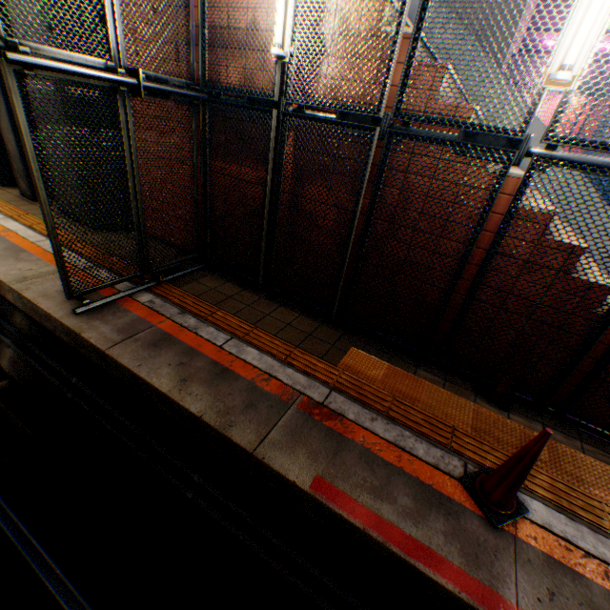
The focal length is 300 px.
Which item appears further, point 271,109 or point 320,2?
point 271,109

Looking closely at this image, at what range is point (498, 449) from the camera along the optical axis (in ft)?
9.59

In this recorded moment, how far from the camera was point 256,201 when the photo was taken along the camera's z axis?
416 cm

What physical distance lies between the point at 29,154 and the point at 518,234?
470 centimetres

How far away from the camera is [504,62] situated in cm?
886

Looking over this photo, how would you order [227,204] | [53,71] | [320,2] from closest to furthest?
[53,71] → [320,2] → [227,204]

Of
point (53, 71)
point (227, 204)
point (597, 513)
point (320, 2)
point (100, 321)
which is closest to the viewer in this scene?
point (597, 513)

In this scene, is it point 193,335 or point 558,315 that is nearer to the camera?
point 558,315

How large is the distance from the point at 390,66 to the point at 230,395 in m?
3.49

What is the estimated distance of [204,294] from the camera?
454 centimetres

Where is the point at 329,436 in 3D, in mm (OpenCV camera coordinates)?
(223, 1204, 2803)

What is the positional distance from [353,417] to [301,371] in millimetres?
772

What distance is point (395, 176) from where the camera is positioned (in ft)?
11.3

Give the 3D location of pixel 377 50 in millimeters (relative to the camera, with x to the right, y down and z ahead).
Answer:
(680, -2379, 2846)

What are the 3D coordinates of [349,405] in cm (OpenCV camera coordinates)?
(45, 103, 313)

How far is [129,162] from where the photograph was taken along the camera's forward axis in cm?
373

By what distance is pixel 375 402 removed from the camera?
3.21 meters

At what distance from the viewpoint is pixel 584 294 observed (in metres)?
2.77

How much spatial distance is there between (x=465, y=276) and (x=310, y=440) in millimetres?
2458

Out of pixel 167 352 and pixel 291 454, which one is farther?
pixel 167 352

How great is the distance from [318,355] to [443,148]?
2.54 metres

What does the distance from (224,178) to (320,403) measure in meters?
3.29

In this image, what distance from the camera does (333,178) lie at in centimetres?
379
